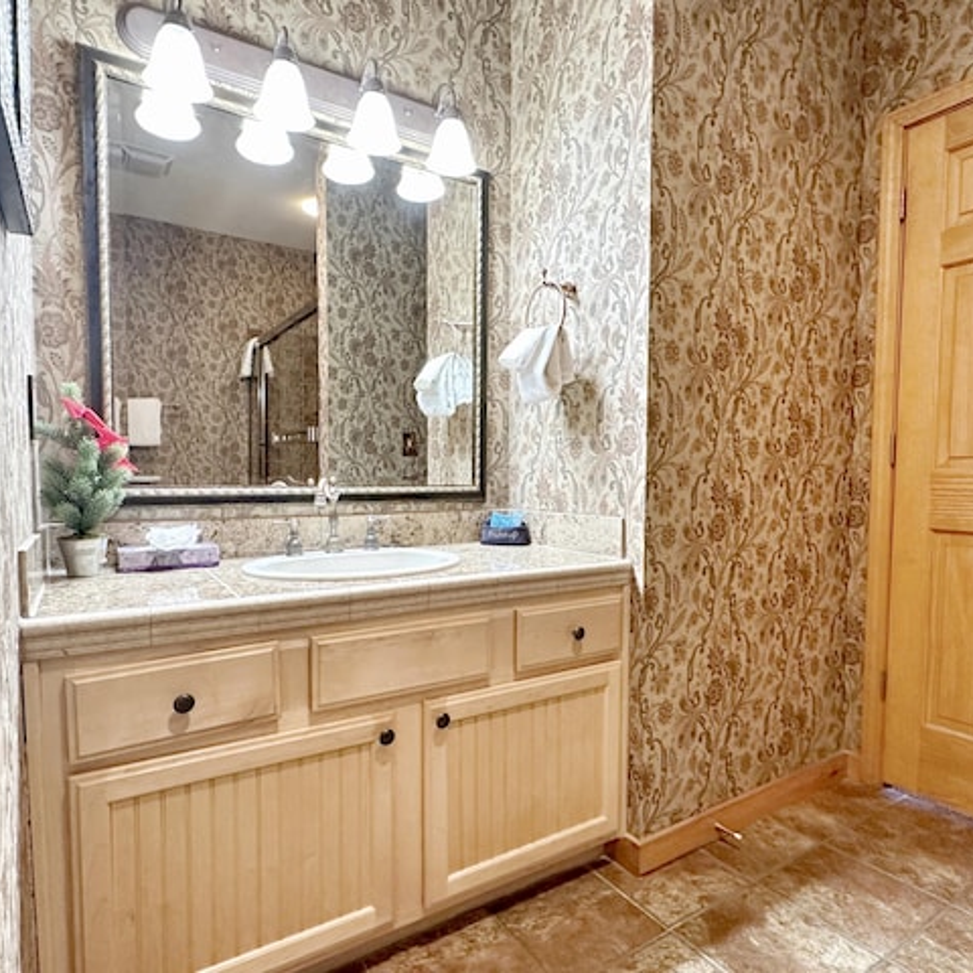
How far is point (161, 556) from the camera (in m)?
1.577
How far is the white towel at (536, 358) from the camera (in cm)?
188.5
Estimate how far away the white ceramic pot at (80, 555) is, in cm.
146.1
